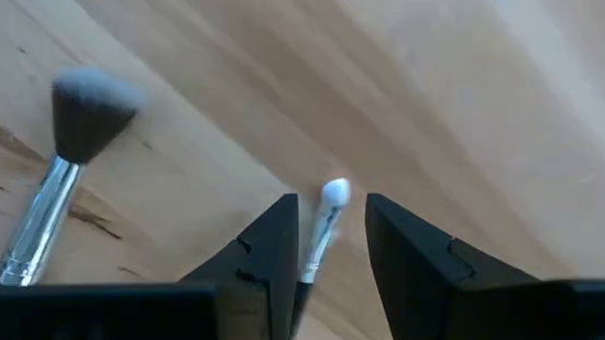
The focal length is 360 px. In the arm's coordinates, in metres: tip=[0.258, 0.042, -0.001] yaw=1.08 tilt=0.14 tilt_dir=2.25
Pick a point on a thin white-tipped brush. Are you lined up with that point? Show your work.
Thin white-tipped brush: at (332, 195)
Where the gripper would land: (330, 190)
Gap right in the picture ≈ 0.000 m
Gap up in the picture ≈ -0.002 m
Picture right, in the arm's axes = (cos(yaw), sin(yaw)) = (cos(1.08), sin(1.08)) = (0.471, 0.882)
Picture up, in the arm's axes = (-sin(yaw), cos(yaw)) = (-0.882, 0.471)
Move = gap right × picture right + gap up × picture up = 0.000 × (0.471, 0.882) + (-0.002) × (-0.882, 0.471) = (0.002, -0.001) m
Target = tip + move = (0.258, 0.042) + (0.002, -0.001) = (0.260, 0.041) m
Length of the move = √(0.002² + (-0.001)²) = 0.002 m
Lined up (within 0.02 m)? 0.002 < 0.02, so yes
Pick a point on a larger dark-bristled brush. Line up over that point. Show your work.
Larger dark-bristled brush: at (84, 112)
Where the gripper would land: (330, 190)
Gap right in the picture ≈ -0.075 m
Gap up in the picture ≈ 0.029 m
Picture right, in the arm's axes = (cos(yaw), sin(yaw)) = (cos(1.08), sin(1.08)) = (0.471, 0.882)
Picture up, in the arm's axes = (-sin(yaw), cos(yaw)) = (-0.882, 0.471)
Move = gap right × picture right + gap up × picture up = -0.075 × (0.471, 0.882) + 0.029 × (-0.882, 0.471) = (-0.061, -0.052) m
Target = tip + move = (0.258, 0.042) + (-0.061, -0.052) = (0.197, -0.010) m
Length of the move = √((-0.061)² + (-0.052)²) = 0.080 m
Lined up before moving (within 0.02 m)? 0.080 ≥ 0.02, so no
